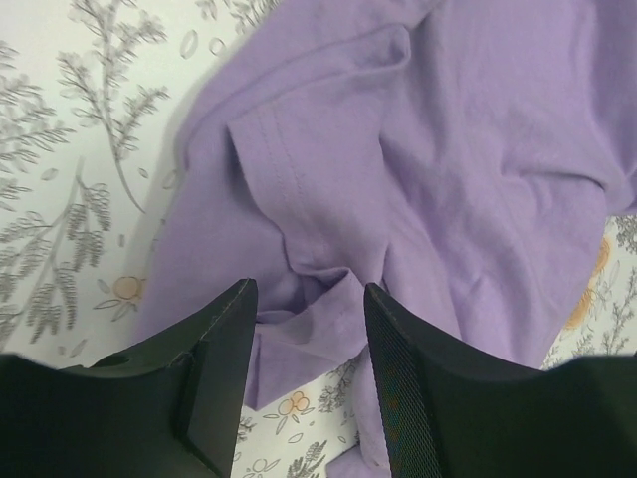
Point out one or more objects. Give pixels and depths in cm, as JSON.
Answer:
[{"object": "purple shirt", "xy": [448, 149], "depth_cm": 20.4}]

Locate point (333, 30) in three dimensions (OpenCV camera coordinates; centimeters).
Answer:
(1.1, -9.6, 17.5)

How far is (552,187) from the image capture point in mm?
239

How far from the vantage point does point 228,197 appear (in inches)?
6.40

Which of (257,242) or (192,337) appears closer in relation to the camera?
(192,337)

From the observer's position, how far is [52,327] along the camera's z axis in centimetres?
16.1

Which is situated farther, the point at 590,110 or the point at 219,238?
the point at 590,110

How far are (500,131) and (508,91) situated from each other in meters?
0.02

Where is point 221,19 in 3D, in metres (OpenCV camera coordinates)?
(-0.037, -0.092, 0.160)

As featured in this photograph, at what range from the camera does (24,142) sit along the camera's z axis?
0.474 ft

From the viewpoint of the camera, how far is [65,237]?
0.512ft

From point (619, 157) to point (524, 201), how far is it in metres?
0.09

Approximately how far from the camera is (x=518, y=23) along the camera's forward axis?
0.22m

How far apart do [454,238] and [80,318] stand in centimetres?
18.5

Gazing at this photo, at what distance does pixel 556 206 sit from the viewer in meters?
0.24

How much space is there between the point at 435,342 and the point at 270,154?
96 millimetres

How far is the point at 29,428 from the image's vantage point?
0.120 ft
